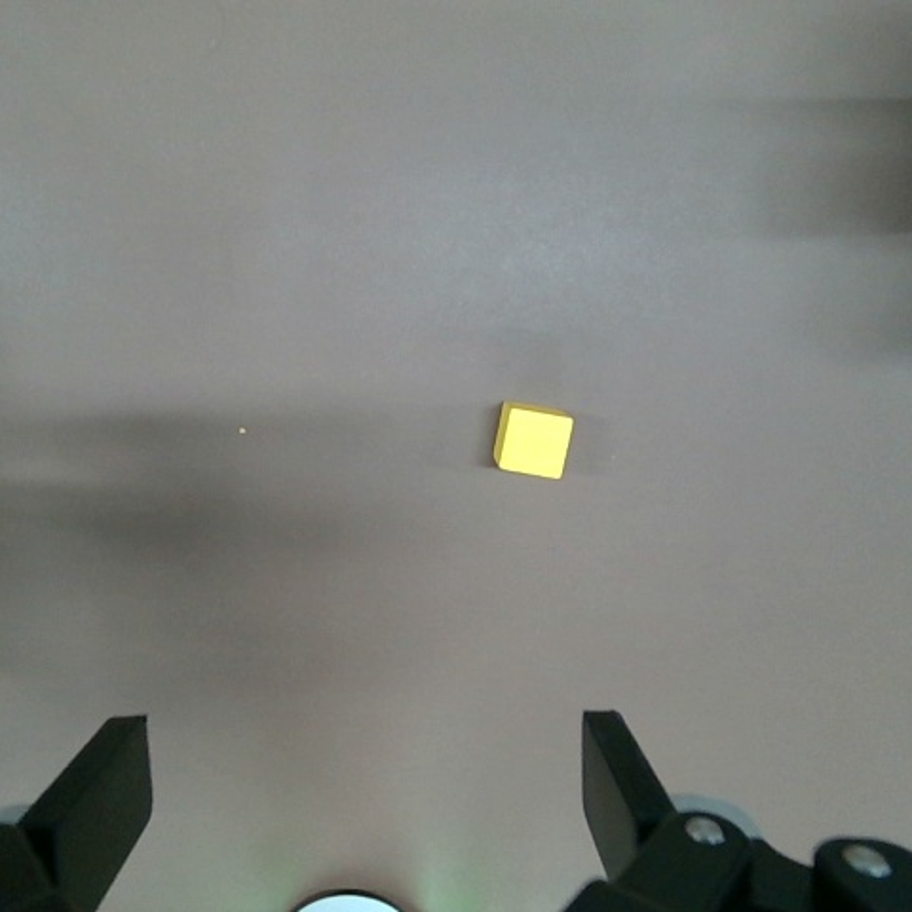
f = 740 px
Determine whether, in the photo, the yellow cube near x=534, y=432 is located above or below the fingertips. above
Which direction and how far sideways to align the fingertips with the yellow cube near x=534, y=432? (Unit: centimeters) right 10.7cm
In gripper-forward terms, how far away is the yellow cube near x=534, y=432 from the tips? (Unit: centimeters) 40.8cm
